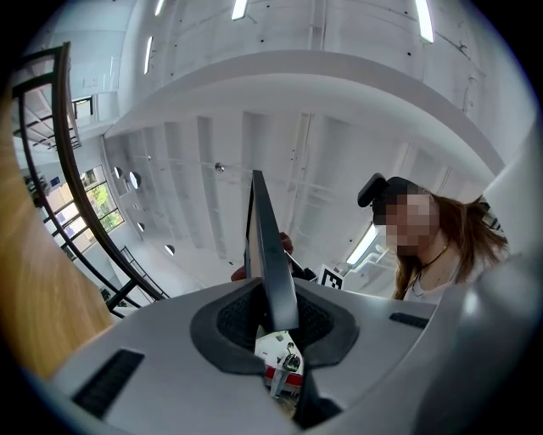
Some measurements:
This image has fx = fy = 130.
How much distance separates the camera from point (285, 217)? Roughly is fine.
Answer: 314 cm
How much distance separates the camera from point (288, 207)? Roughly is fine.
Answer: 297 cm
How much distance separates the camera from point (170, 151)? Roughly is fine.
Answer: 340 cm
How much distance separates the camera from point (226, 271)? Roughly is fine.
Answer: 559 cm
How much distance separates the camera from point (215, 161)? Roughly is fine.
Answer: 322 cm
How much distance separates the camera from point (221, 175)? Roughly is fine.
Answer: 336 cm
